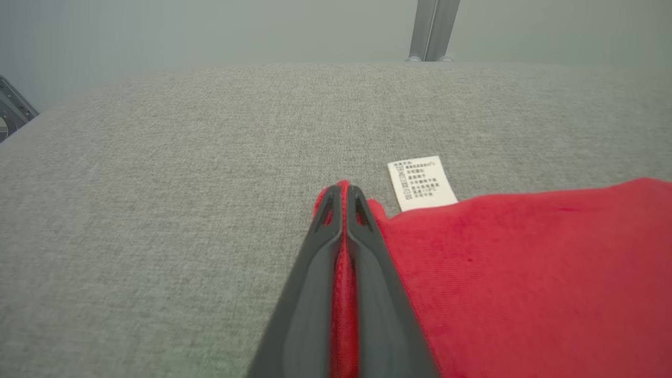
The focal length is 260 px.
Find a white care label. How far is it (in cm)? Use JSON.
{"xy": [421, 183], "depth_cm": 12.2}
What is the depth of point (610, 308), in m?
0.08
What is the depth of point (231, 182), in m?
0.13
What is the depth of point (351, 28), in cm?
48.4
